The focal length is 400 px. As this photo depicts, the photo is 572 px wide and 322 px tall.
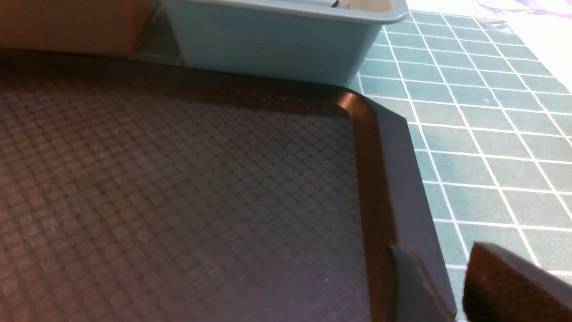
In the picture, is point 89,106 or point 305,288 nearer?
point 305,288

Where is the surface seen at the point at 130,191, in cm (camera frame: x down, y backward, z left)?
(1.5, -26.9, 10.8)

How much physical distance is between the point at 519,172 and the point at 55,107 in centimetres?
38.9

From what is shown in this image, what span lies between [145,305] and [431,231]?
0.537 feet

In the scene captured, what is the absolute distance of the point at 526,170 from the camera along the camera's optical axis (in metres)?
0.349

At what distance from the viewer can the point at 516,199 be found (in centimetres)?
32.0

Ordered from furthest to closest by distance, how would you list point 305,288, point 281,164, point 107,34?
1. point 107,34
2. point 281,164
3. point 305,288

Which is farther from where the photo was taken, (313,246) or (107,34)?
(107,34)

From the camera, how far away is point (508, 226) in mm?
297

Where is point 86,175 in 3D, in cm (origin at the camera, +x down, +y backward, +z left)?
(0.4, -27.7, 14.2)

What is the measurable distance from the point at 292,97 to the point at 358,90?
82 millimetres

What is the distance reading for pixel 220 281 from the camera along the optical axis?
226 millimetres

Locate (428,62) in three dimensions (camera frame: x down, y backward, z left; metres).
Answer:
(-0.125, -0.481, -0.159)

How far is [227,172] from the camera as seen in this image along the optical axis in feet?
0.946

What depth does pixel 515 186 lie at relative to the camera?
1.089ft

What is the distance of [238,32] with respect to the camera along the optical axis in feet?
1.154

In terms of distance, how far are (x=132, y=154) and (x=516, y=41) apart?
1.702ft

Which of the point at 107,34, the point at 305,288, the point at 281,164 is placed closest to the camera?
the point at 305,288

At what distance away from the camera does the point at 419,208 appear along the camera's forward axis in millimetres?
252

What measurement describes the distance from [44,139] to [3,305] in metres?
0.137

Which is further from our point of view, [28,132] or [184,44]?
[184,44]

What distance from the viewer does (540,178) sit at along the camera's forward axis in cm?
34.3

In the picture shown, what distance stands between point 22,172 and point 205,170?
0.122 m
